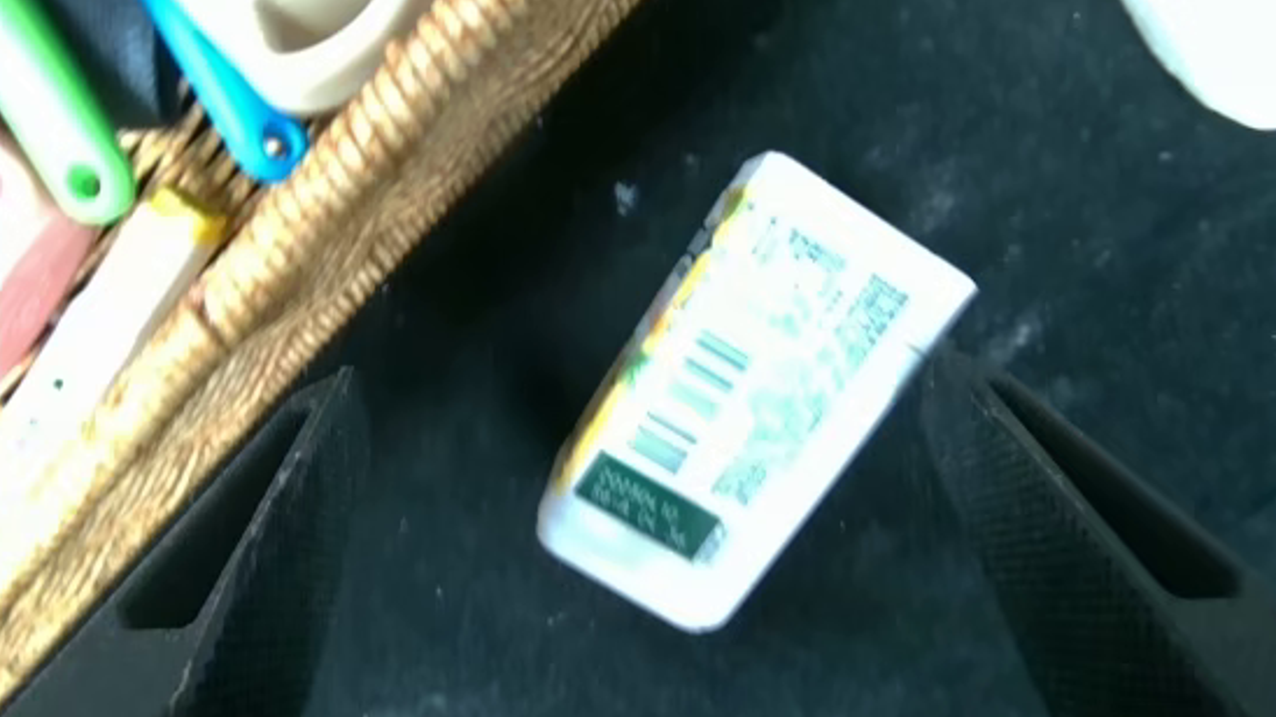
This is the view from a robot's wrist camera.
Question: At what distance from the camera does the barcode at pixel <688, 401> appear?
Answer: 12.8 cm.

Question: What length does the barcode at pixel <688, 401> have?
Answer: I'd put the barcode at pixel <688, 401> at 2.4 cm.

